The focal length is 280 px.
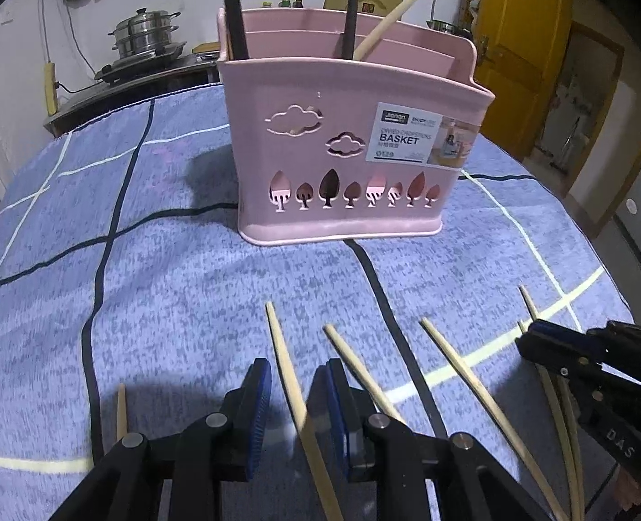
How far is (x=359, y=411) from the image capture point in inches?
3.16

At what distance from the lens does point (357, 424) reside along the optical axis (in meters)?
0.072

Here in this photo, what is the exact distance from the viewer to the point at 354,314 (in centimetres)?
14.2

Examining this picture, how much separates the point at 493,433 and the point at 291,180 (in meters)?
0.172

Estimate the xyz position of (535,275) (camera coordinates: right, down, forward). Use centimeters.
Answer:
(17.6, 0.5, 18.0)

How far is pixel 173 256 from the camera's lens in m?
0.154

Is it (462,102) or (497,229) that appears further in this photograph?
(497,229)

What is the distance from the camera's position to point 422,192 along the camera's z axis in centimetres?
16.8

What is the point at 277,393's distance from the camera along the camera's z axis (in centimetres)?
11.3

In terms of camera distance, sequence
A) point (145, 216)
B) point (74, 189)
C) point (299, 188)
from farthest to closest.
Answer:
point (74, 189), point (145, 216), point (299, 188)

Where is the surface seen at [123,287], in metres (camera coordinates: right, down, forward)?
(-0.115, 0.013, 0.135)

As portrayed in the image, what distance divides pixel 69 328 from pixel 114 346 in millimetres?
42

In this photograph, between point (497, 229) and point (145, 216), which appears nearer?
point (145, 216)

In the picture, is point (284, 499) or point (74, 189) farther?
point (74, 189)

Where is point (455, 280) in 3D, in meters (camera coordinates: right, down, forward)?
(0.086, 0.011, 0.165)

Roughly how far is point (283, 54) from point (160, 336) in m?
0.164

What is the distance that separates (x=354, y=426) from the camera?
71mm

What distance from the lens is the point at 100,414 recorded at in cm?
8.9

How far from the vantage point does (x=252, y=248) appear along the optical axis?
164mm

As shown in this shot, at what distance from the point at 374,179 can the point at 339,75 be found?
0.064 meters

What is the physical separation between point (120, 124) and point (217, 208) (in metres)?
0.292

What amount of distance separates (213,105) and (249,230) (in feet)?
0.894

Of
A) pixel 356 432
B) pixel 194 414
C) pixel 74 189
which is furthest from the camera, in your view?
pixel 74 189
